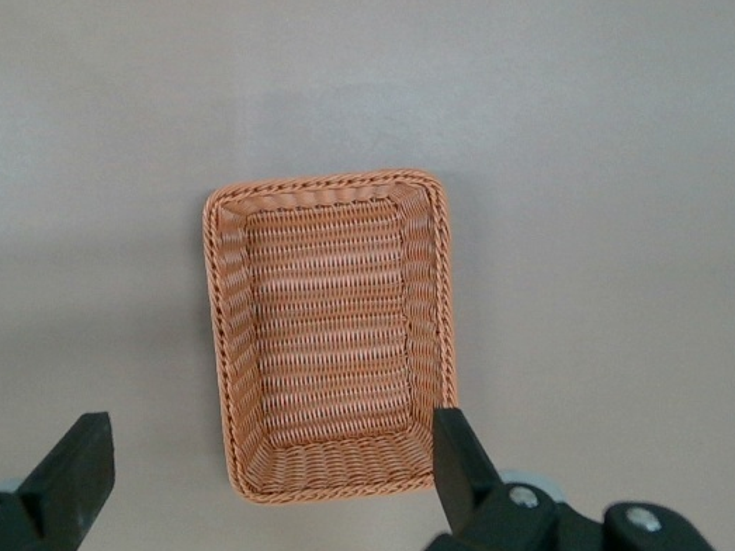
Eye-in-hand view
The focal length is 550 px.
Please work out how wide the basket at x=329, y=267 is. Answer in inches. Roughly 9.5 inches.
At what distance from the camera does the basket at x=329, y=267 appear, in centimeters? The depth is 59.8 centimeters.
